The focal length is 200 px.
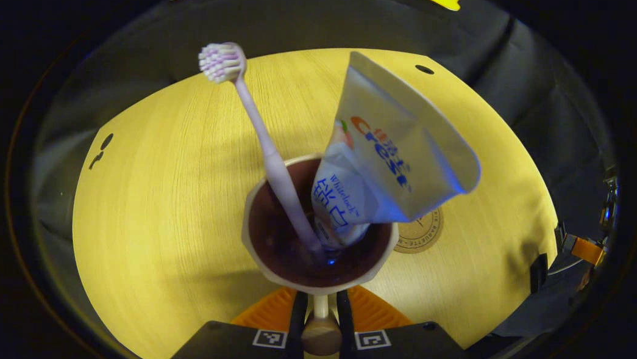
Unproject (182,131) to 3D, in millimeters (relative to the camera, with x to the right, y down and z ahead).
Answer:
(-232, -99, 267)

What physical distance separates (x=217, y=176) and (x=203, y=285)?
0.511ft

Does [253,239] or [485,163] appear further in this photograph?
[485,163]

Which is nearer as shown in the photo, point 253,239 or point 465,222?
point 253,239

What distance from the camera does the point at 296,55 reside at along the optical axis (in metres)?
0.372

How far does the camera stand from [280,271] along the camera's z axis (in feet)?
0.301

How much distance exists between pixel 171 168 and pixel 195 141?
6.0cm

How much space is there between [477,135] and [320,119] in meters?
0.311

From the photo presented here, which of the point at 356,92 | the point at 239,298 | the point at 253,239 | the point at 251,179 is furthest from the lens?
the point at 251,179

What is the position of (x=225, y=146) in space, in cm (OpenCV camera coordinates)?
(-13.0, -5.4, 25.0)

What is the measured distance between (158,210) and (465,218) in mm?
430

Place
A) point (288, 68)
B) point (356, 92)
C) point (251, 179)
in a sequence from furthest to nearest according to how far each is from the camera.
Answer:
point (288, 68)
point (251, 179)
point (356, 92)

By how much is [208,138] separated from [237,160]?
77 millimetres

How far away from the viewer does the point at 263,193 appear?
104mm

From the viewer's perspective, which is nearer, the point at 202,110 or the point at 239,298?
the point at 239,298

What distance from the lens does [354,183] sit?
0.257ft

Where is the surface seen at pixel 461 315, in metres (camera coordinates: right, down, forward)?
(0.193, 0.200, 0.143)

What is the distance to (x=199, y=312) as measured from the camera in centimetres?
14.7

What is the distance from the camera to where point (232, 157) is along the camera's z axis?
0.243 meters

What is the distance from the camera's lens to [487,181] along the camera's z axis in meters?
0.237

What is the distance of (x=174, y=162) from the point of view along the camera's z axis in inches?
9.41

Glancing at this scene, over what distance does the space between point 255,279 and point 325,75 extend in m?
0.393

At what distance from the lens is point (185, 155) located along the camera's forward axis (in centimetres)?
24.5
